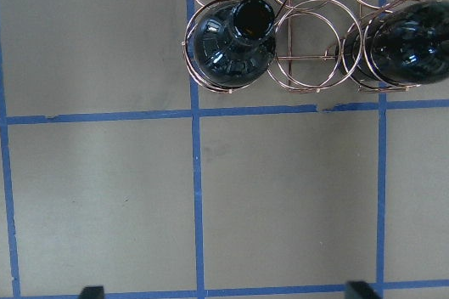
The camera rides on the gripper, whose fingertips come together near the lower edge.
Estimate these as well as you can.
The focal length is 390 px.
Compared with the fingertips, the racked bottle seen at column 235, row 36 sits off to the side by 14 millimeters right.
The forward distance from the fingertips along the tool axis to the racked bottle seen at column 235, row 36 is 93 millimeters.
